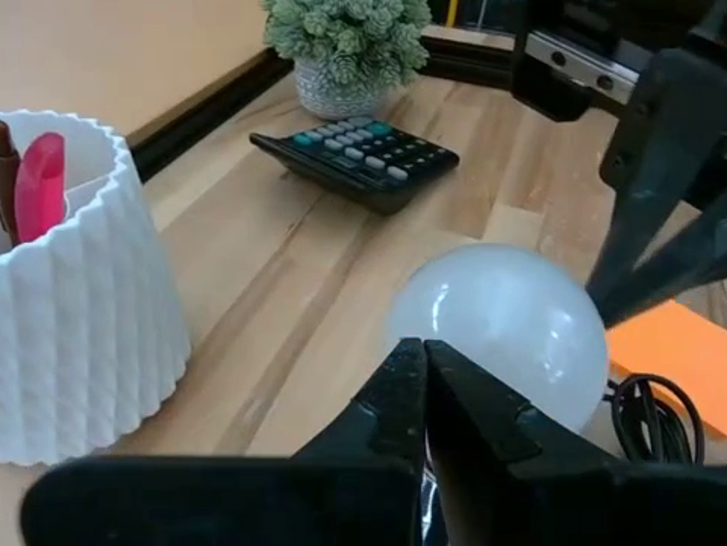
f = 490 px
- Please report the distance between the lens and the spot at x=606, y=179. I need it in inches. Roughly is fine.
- 7 in
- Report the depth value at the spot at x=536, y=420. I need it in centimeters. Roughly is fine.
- 7 cm
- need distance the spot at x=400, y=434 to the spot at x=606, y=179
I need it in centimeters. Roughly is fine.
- 16 cm
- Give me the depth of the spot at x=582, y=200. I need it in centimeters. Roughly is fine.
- 40 cm
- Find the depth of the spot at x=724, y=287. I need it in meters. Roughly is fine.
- 0.33 m
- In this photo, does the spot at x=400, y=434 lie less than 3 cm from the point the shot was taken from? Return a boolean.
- False
